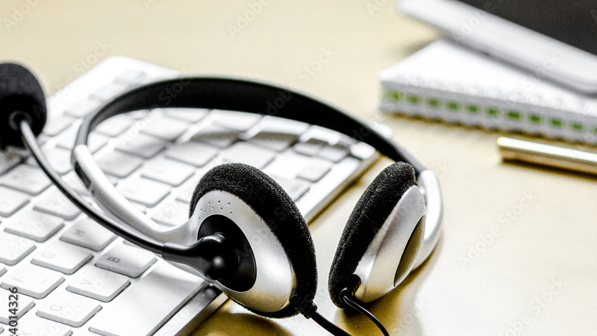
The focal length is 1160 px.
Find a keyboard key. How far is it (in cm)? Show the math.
Pixel: (146, 305)
Edges: (98, 333), (193, 275)
Size in pixels = √((193 − 98)² + (333 − 275)²) = 111 px
Physical size ≈ 4.4 cm
Depth = focal length × physical size ÷ size in pixels = 1160 × 4.4 ÷ 111 = 46.0 cm
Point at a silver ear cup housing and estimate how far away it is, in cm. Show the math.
Pixel: (259, 243)
Edges: (206, 193), (288, 304)
Size in pixels = √((288 − 206)² + (304 − 193)²) = 138 px
Physical size ≈ 5.2 cm
Depth = focal length × physical size ÷ size in pixels = 1160 × 5.2 ÷ 138 = 43.7 cm
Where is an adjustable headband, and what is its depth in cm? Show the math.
Pixel: (247, 104)
Edges: (80, 134), (433, 174)
Size in pixels = √((433 − 80)² + (174 − 134)²) = 355 px
Physical size ≈ 17.7 cm
Depth = focal length × physical size ÷ size in pixels = 1160 × 17.7 ÷ 355 = 57.8 cm
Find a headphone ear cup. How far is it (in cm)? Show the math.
Pixel: (274, 219)
Edges: (228, 163), (316, 292)
Size in pixels = √((316 − 228)² + (292 − 163)²) = 156 px
Physical size ≈ 5.9 cm
Depth = focal length × physical size ÷ size in pixels = 1160 × 5.9 ÷ 156 = 43.9 cm
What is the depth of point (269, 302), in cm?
44.7
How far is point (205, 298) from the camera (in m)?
0.471
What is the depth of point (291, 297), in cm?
44.1
